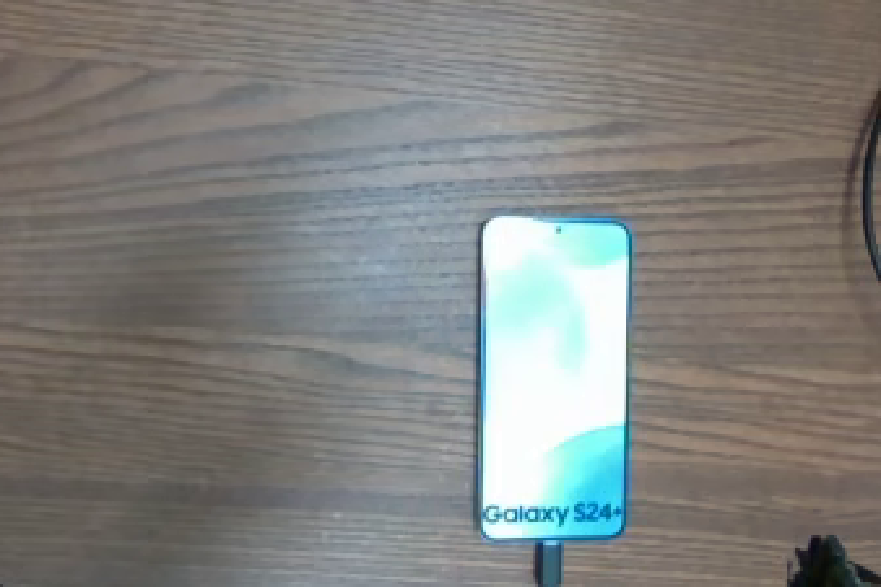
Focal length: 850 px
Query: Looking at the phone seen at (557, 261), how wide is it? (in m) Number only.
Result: 0.073
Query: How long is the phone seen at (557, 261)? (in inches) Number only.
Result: 6.2
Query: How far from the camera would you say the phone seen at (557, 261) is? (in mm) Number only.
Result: 415
